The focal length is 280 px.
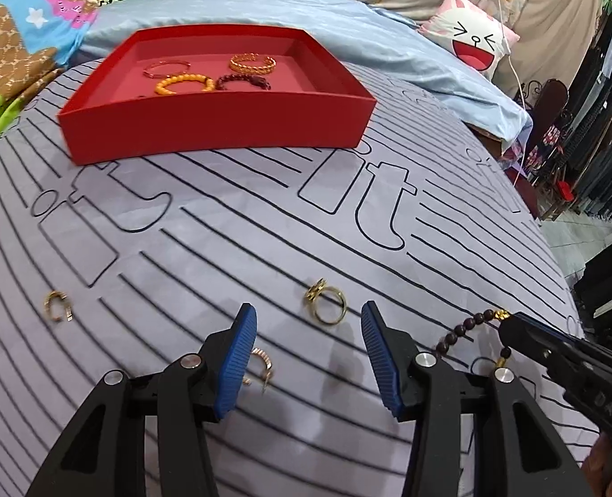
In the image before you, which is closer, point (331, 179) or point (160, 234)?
point (160, 234)

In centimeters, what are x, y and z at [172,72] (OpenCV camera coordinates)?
(-16.1, -20.8, 25.1)

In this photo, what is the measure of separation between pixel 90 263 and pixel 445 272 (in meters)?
0.226

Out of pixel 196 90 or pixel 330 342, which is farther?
pixel 196 90

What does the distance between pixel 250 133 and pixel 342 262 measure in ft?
0.370

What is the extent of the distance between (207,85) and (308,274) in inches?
8.97

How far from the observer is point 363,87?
0.642 feet

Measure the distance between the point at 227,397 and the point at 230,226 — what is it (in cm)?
10.4

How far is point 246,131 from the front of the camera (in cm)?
18.2

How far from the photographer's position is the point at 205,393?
0.068m

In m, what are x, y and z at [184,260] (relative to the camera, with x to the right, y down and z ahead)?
(-0.066, 0.007, 0.139)

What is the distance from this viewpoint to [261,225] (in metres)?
0.162

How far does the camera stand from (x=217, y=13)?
35.2cm

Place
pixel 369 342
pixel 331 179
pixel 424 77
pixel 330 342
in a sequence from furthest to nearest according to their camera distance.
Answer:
1. pixel 424 77
2. pixel 331 179
3. pixel 330 342
4. pixel 369 342

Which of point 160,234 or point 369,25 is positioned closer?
point 160,234

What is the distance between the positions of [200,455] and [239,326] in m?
0.058

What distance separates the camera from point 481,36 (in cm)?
68.7

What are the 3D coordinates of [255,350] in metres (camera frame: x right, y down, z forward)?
(-0.024, 0.049, 0.123)

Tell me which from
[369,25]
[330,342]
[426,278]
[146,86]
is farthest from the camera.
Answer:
[369,25]

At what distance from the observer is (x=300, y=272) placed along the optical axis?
0.497ft

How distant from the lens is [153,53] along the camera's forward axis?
26.2cm

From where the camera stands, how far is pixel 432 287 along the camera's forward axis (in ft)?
0.541

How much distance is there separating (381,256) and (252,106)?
0.427 feet
